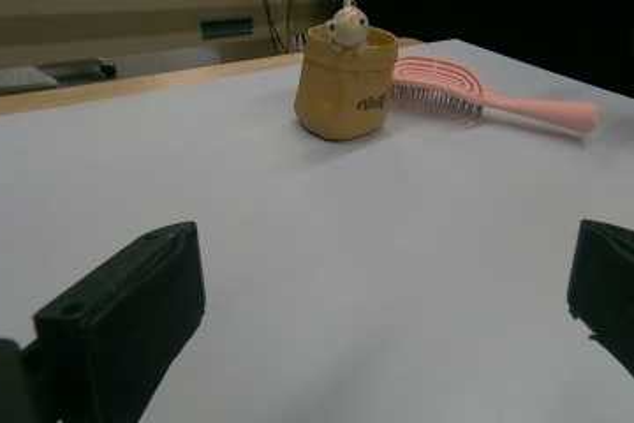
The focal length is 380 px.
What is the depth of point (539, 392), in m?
0.16
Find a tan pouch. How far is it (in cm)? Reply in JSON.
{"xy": [344, 94], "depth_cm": 29.8}
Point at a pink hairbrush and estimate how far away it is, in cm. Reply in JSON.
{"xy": [434, 83], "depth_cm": 37.0}
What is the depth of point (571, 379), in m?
0.17
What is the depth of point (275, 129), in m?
0.33
